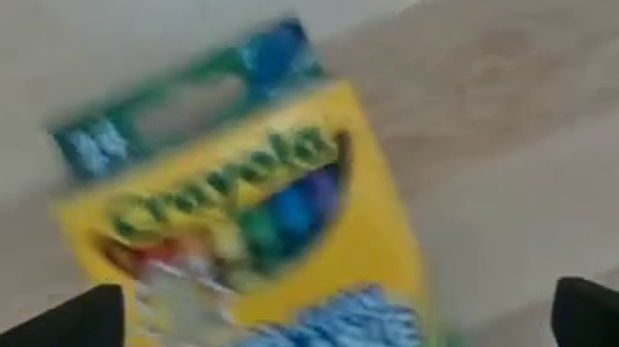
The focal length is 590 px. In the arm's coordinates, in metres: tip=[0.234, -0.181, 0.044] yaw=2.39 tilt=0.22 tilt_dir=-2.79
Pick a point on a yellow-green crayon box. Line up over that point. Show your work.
Yellow-green crayon box: at (271, 273)
Where the gripper would land: (316, 267)
Offset right in the picture ≈ -0.010 m
Offset up in the picture ≈ -0.001 m
Picture right, in the arm's axes = (cos(yaw), sin(yaw)) = (cos(2.39), sin(2.39)) = (-0.731, 0.683)
Picture up, in the arm's axes = (-sin(yaw), cos(yaw)) = (-0.683, -0.731)
Move = offset right * picture right + offset up * picture up = -0.010 * (-0.731, 0.683) + (-0.001) * (-0.683, -0.731) = (0.008, -0.006) m
Target = tip + move = (0.234, -0.181) + (0.008, -0.006) = (0.242, -0.187) m
Distance to move = sqrt(0.008^2 + (-0.006)^2) = 0.010 m
Lined up before moving (within 0.02 m)? 0.010 < 0.02, so yes
